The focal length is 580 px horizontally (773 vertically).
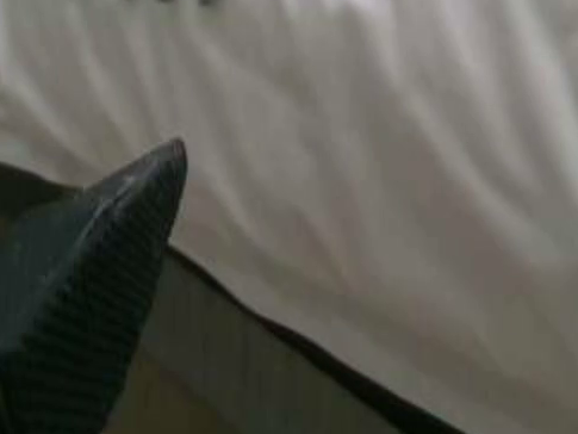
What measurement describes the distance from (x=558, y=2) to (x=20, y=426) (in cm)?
23.6

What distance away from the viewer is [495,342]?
27.3 cm

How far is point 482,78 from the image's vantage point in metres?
0.256

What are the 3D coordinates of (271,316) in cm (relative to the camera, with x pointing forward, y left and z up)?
(37.1, 0.8, -4.5)

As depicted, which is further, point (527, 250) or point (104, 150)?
point (104, 150)

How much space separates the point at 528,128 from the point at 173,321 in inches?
13.73

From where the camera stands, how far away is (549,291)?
0.247 metres

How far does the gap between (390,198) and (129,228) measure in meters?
0.204

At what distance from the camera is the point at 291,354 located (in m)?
0.411

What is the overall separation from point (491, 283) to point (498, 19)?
0.093 m

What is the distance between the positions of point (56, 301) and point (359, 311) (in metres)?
0.252

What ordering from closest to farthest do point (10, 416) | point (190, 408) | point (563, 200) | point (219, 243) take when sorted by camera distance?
point (10, 416) → point (563, 200) → point (219, 243) → point (190, 408)

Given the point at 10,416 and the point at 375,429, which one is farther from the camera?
the point at 375,429

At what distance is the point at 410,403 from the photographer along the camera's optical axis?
0.342 metres

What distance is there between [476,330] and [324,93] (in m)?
0.119

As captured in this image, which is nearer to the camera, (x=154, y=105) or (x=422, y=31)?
(x=422, y=31)

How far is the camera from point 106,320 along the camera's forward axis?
9.6cm

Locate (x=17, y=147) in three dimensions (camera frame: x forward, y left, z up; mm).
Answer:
(480, 201, 41)

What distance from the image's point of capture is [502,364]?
27.5cm

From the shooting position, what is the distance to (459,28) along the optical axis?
26.1 centimetres

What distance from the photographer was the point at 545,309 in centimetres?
25.1

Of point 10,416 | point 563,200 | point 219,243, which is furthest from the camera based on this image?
point 219,243

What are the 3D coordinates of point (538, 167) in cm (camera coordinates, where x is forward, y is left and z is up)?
(24.3, -11.1, 1.6)
